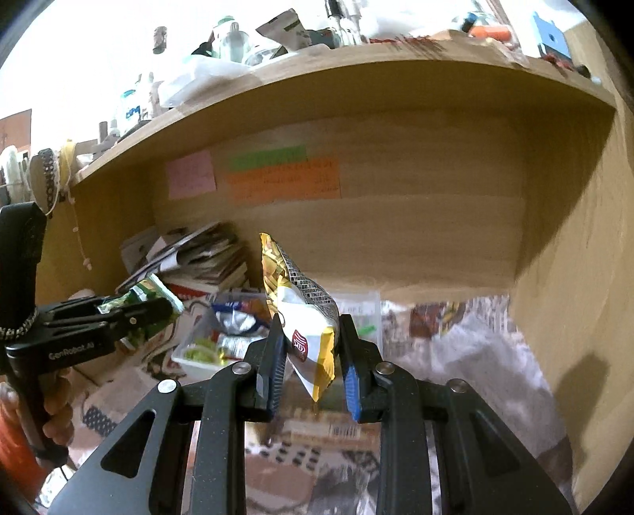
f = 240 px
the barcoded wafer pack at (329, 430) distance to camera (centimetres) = 20.5
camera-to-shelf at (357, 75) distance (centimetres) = 13.7
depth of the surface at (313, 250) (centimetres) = 42.9
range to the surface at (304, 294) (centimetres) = 10.4
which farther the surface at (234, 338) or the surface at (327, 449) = surface at (234, 338)
